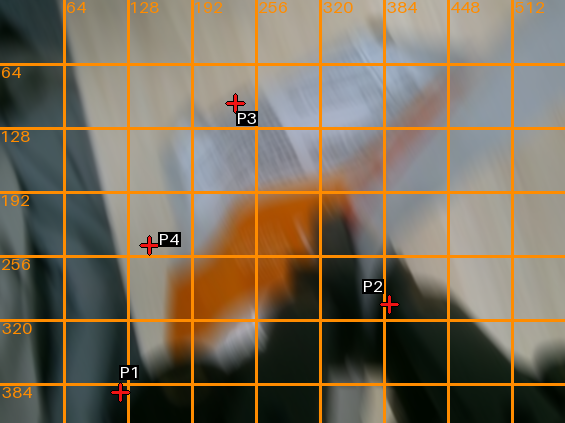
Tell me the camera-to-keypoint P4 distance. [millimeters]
242
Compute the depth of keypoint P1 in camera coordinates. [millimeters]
292
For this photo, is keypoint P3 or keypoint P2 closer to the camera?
keypoint P2
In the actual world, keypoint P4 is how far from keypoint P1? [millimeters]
130
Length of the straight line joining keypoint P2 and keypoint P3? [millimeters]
188
